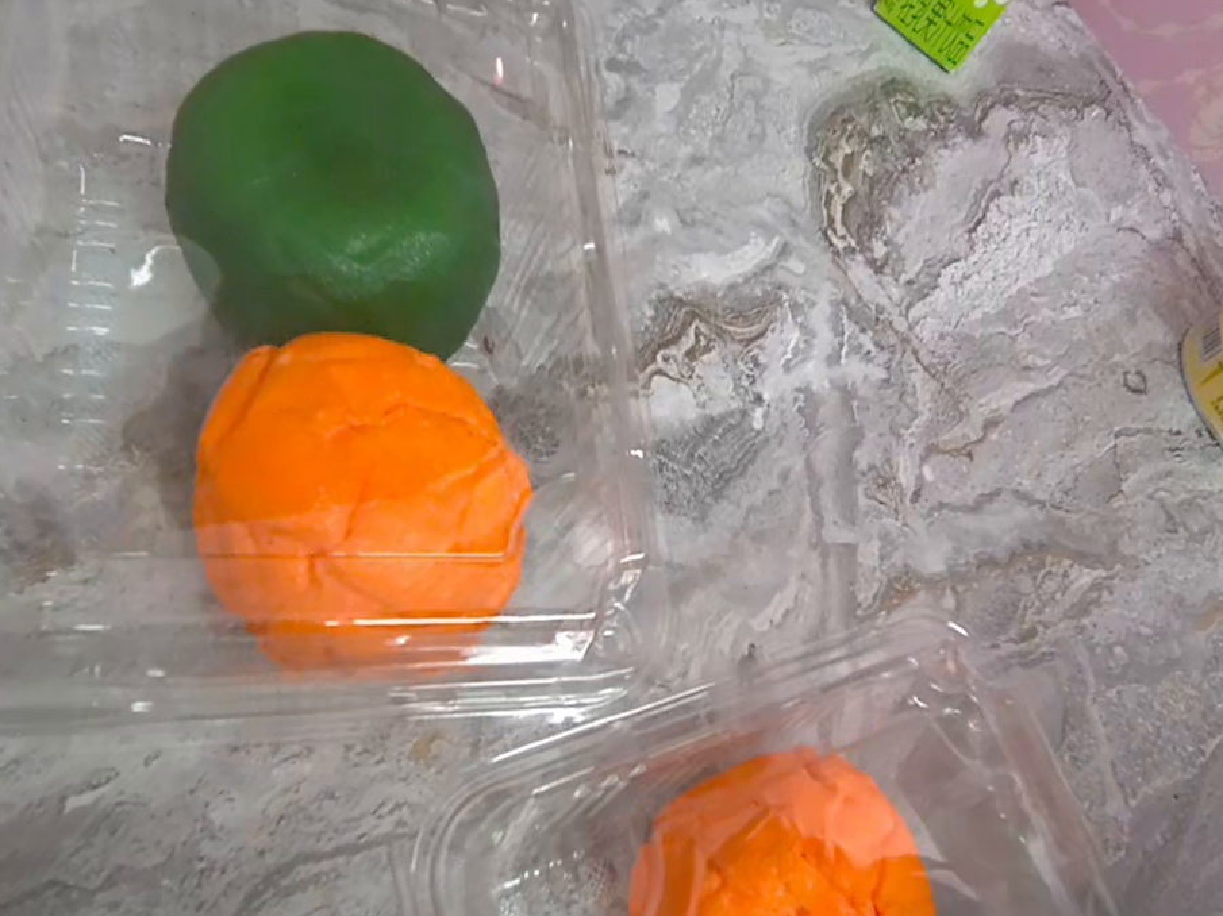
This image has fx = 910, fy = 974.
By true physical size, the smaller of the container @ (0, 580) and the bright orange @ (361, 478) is the bright orange.
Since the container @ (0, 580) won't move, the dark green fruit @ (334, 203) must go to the left in the image to meet it.
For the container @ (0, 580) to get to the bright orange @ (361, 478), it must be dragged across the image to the right.
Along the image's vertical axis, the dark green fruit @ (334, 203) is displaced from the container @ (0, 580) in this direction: up.
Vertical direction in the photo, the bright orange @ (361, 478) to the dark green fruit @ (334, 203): up.
